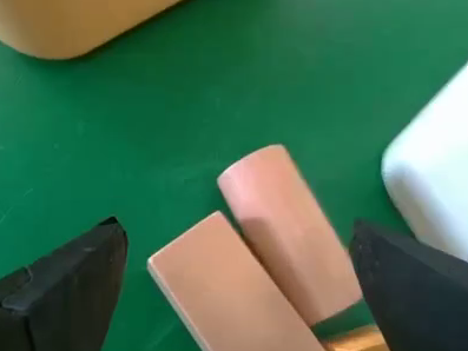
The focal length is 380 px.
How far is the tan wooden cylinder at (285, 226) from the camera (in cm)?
15.7
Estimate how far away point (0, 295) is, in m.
0.063
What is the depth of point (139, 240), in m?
0.183
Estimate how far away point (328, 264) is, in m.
0.159
